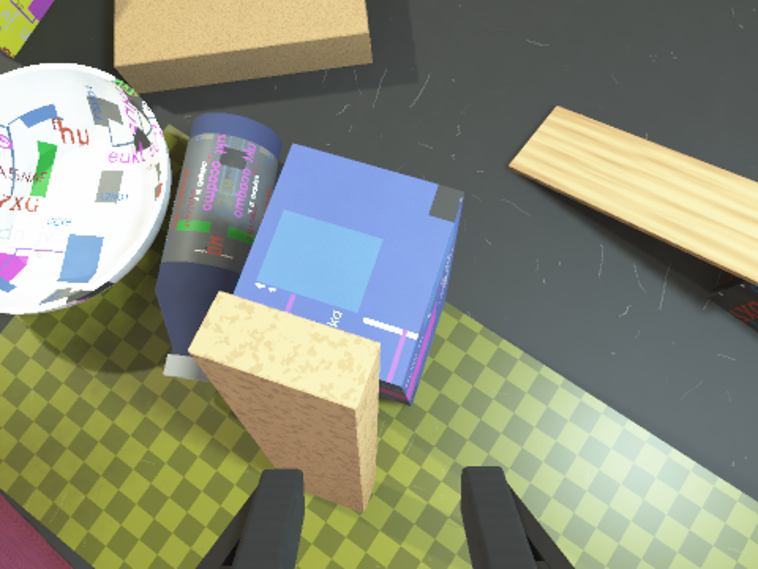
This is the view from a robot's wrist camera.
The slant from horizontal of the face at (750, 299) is 90°.
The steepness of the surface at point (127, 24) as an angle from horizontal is 0°.
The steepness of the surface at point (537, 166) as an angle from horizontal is 20°.
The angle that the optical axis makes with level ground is 76°.
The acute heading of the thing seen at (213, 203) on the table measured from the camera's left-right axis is 82°.
